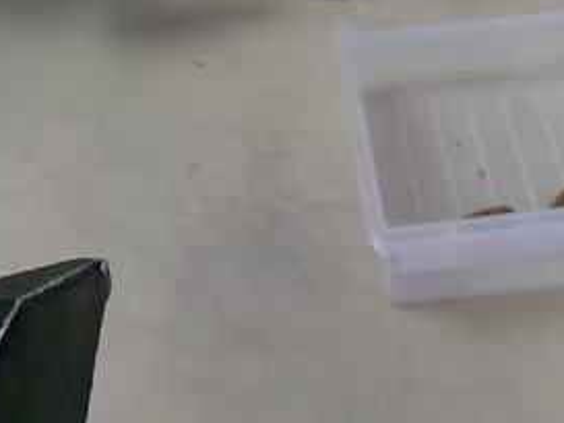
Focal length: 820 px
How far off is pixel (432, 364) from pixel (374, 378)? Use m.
0.017 m

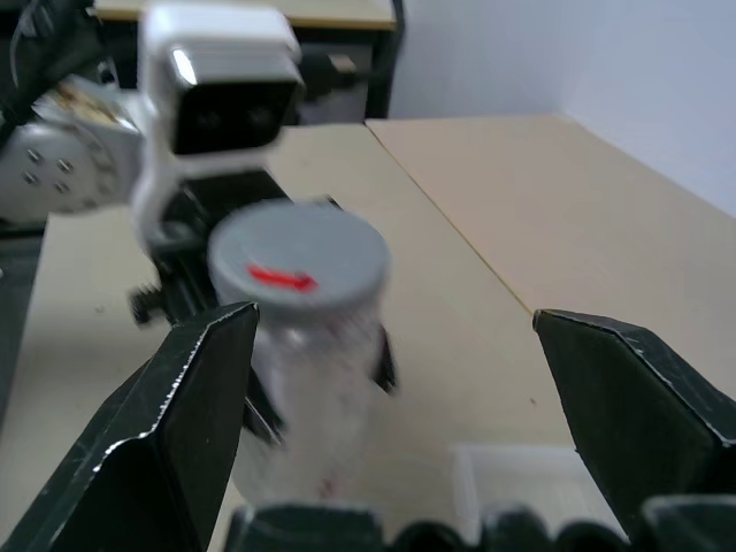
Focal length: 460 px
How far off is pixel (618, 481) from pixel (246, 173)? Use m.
0.161 m

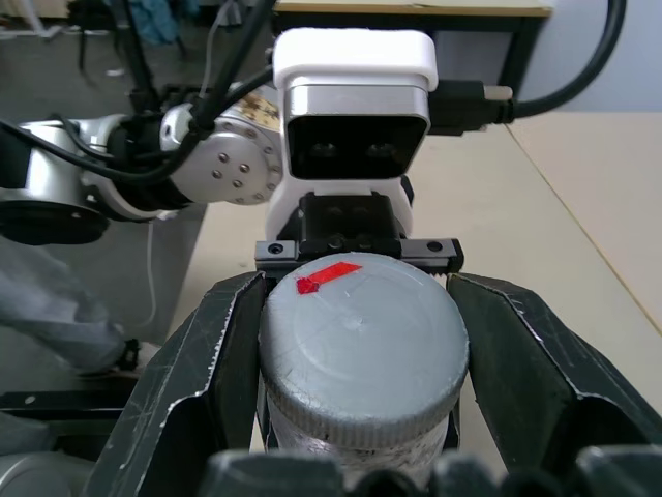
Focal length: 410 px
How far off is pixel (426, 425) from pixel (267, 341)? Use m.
0.036 m

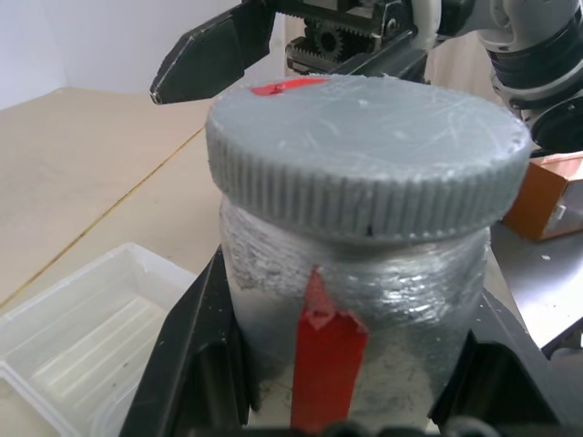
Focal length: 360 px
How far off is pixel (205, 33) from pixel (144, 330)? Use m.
0.182 m

